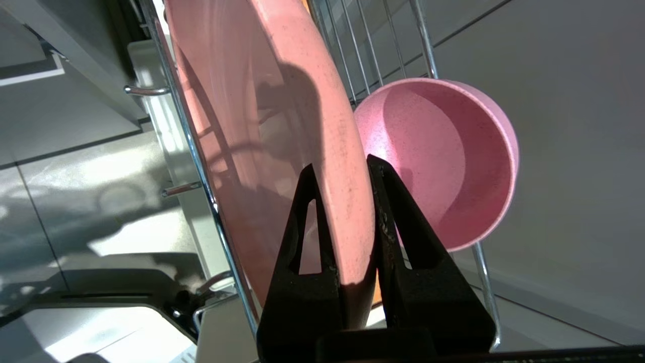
The depth of point (125,46) is 0.514 m.
